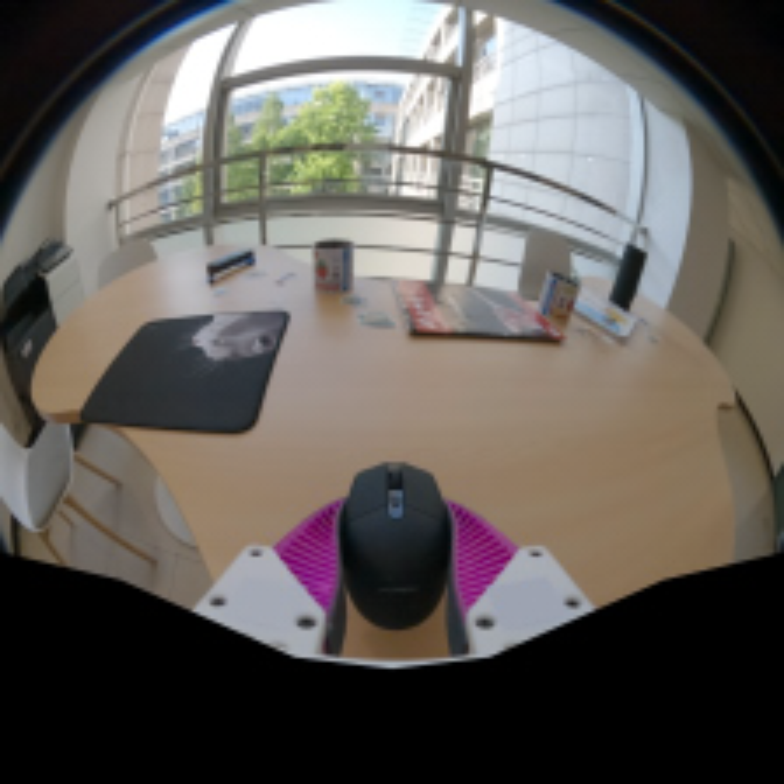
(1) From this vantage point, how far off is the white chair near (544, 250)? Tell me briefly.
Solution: 1313 millimetres from the camera.
